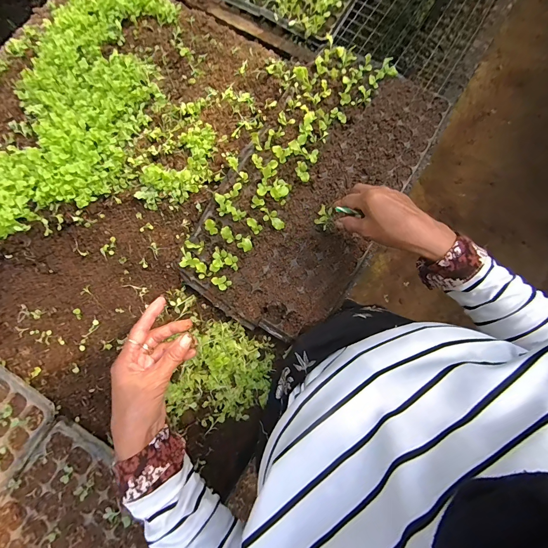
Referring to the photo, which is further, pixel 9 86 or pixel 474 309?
pixel 9 86

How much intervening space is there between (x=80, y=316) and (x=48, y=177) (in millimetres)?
239

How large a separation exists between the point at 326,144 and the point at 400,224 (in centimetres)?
25.2

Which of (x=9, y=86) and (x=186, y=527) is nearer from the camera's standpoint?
(x=186, y=527)

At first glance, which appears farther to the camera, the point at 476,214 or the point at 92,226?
the point at 476,214

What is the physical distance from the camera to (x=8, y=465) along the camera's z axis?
422 mm

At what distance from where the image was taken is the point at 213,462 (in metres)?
0.465

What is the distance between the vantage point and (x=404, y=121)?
555 millimetres

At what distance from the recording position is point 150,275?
50.4 cm

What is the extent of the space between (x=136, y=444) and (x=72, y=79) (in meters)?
0.621

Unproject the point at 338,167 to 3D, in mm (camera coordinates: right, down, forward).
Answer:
(111, -185, 523)

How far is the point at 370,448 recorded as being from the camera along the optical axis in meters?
0.210

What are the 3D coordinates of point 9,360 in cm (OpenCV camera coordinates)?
(-40.2, 13.1, 45.9)

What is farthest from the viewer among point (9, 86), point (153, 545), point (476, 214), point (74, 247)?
point (476, 214)

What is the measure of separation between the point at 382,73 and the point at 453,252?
0.434m

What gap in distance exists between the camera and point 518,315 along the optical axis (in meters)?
0.329

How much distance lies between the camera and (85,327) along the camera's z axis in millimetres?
486

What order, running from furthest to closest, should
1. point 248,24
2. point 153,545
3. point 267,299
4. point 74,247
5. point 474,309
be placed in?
point 248,24 > point 74,247 > point 267,299 > point 474,309 > point 153,545

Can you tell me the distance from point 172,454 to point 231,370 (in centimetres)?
16.5

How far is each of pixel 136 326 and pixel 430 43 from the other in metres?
0.915

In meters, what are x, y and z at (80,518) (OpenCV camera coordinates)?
(-0.264, 0.333, 0.411)

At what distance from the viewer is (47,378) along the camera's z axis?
0.466 m

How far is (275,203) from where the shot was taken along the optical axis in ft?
1.639
